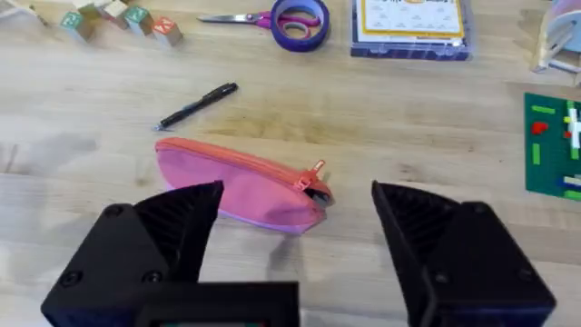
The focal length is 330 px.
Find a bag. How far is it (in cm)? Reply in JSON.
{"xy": [241, 186], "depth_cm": 40.2}
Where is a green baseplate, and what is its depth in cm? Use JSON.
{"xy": [554, 145], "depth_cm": 48.1}
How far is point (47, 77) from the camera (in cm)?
54.0
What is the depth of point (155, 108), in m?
0.516
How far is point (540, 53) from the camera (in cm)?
52.6
